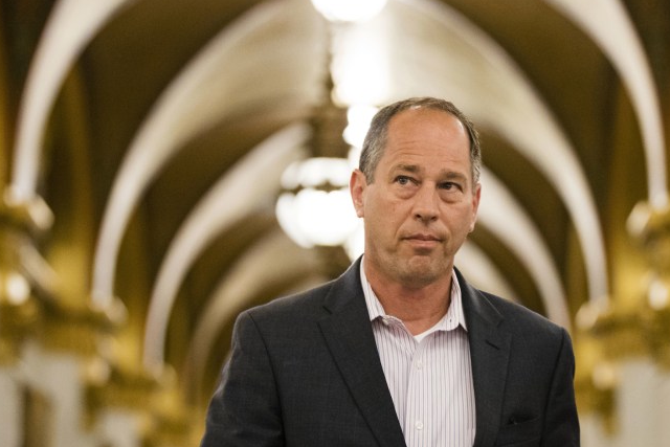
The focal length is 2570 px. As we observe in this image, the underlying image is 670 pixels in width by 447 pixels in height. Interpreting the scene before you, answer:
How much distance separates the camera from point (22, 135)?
20.8 metres

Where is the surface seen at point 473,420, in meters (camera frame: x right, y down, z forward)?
(0.23, 0.32, 4.24)

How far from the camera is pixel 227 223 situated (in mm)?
38031

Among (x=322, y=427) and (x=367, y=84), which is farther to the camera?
(x=367, y=84)

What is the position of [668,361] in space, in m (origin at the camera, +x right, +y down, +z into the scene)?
(2.59, 1.07, 19.92)

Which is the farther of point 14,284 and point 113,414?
point 113,414

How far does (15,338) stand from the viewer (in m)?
20.2

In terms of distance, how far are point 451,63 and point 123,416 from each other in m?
6.01

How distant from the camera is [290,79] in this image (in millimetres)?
30332

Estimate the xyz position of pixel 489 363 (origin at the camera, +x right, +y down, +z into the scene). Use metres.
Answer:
(0.26, 0.23, 4.30)

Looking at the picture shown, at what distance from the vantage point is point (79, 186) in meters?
26.6

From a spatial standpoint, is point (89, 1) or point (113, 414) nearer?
point (89, 1)

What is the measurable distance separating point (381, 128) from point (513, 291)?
3591 cm

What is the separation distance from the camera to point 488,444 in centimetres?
414

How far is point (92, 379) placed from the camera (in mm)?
26734

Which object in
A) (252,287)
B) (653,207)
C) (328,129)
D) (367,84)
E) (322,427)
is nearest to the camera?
(322,427)

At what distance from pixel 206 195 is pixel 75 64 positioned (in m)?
8.67

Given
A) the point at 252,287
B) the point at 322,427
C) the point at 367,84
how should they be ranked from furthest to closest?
the point at 252,287
the point at 367,84
the point at 322,427

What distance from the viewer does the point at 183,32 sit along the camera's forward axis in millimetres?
25781

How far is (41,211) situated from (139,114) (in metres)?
5.53

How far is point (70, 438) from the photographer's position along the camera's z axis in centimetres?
2581

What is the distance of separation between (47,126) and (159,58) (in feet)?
5.44

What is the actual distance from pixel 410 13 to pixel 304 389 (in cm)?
2272
